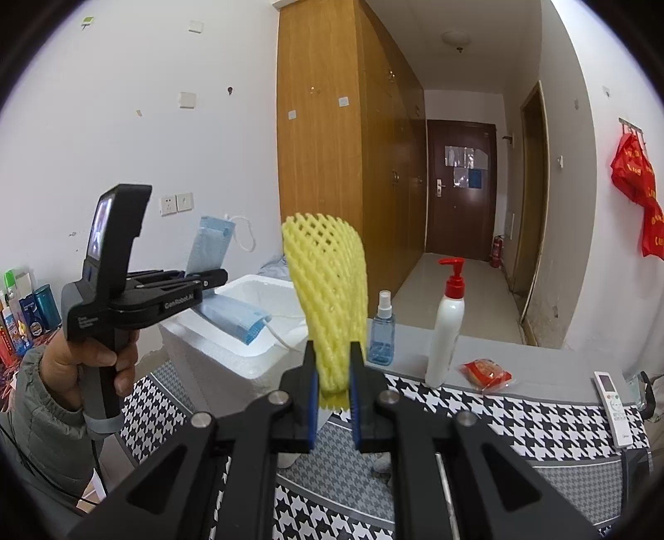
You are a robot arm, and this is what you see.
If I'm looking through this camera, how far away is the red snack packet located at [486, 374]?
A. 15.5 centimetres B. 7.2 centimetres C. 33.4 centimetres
C. 33.4 centimetres

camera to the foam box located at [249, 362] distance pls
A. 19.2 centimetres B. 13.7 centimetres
A. 19.2 centimetres

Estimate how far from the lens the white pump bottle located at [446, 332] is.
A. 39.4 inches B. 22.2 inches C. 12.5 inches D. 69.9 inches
C. 12.5 inches

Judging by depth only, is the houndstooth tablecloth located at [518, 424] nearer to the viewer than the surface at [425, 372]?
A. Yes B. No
A. Yes

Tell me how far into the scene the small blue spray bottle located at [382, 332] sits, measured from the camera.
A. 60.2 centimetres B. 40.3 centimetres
B. 40.3 centimetres

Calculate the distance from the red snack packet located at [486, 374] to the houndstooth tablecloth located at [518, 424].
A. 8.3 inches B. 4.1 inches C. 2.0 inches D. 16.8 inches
B. 4.1 inches

